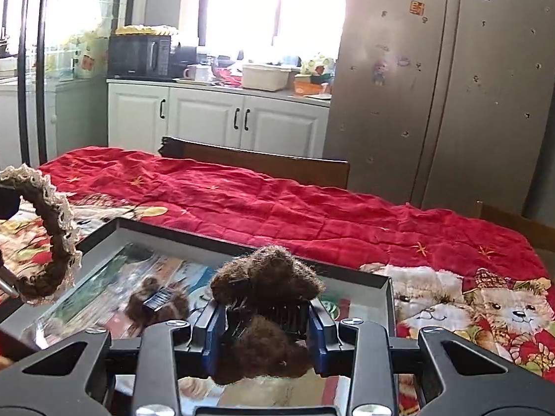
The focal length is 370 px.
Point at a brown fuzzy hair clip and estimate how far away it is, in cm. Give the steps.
Location: (268, 281)
Endpoints: (266, 247), (269, 375)
Apparent size = sqrt((269 - 266)^2 + (375 - 247)^2) = 128 px
Physical size: about 4.4 cm
Depth = focal length * physical size / apparent size = 370 * 4.4 / 128 = 12.7 cm
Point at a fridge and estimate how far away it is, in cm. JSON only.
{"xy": [450, 48], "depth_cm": 118.0}
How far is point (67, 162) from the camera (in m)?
0.668
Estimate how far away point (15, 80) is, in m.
2.115
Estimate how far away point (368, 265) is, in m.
0.457
